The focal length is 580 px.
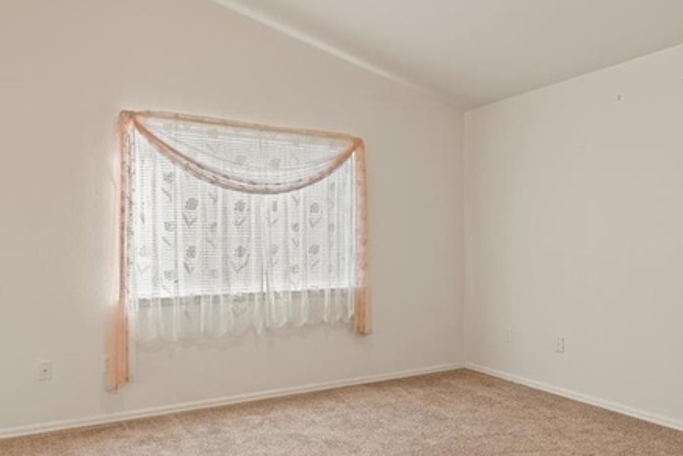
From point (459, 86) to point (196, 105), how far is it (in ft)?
6.66

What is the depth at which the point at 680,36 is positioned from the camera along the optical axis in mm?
3235

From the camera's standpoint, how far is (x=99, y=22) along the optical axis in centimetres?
383

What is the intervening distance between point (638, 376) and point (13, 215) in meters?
3.90

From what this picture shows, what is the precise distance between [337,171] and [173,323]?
5.31ft

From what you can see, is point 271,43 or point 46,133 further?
point 271,43

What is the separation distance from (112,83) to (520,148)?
2929mm

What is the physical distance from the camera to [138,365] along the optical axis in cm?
383

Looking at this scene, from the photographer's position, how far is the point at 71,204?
3704 millimetres

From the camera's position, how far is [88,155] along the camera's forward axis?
376cm

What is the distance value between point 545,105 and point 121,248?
3.12m

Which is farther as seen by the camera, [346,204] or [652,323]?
[346,204]

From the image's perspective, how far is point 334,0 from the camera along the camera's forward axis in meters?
3.82

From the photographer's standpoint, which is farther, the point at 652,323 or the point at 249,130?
the point at 249,130

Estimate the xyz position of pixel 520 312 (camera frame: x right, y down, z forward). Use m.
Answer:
(1.41, 0.67, 4.46)

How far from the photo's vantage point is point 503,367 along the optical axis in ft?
15.1

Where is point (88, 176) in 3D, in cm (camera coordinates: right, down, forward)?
(-154, -31, 376)

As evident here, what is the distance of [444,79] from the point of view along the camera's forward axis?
460 cm

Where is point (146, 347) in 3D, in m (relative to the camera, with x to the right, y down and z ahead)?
(-1.25, 0.77, 3.86)

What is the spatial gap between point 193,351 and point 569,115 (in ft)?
10.1

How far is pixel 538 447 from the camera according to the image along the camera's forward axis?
9.85 ft
